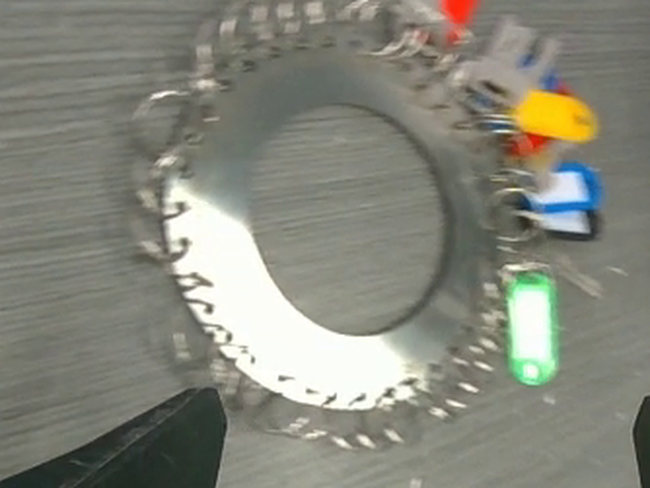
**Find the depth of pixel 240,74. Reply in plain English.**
About 27.5 centimeters.

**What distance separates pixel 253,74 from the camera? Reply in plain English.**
It's about 27.8 centimeters away.

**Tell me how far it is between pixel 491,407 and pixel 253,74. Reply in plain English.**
Straight line: 16.0 centimeters.

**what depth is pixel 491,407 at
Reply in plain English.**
That's 31.0 centimeters.

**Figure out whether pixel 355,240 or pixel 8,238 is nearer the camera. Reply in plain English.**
The nearer one is pixel 8,238.

